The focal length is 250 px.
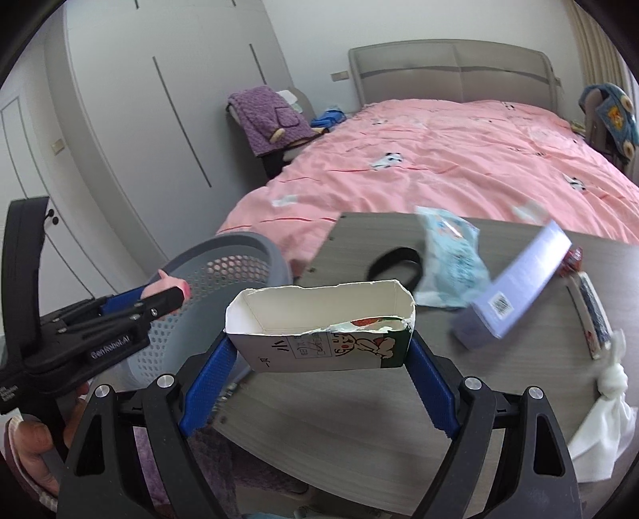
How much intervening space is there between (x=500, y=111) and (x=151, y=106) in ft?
7.045

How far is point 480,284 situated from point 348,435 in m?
0.162

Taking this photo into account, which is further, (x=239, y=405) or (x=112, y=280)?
(x=112, y=280)

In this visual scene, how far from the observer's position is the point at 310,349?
10.1 centimetres

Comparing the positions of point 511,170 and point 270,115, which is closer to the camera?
point 511,170

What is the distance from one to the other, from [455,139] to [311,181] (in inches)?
21.05

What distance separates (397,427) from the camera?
0.442 ft

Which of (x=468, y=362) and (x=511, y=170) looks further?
(x=511, y=170)

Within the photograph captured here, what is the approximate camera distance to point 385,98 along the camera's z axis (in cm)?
167.4

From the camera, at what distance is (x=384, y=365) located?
0.107 metres

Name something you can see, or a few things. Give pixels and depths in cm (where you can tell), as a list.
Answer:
- lilac box (519, 284): 13.2 cm
- toothpaste box (595, 315)
- grey wooden table (360, 419): 14.7 cm
- pig toy (170, 284): 17.2 cm
- basket (240, 260): 36.5 cm
- black ring (392, 261)

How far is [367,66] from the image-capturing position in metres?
1.537

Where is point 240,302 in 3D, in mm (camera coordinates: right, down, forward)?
(-37, 16, 108)

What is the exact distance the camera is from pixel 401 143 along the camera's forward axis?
0.702 meters

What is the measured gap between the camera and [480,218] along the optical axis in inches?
10.02

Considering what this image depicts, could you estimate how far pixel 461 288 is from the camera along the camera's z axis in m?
0.183

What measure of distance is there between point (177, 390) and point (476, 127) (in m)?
1.163

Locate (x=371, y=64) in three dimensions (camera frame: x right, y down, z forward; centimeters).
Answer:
(43.5, -171.7, 151.7)
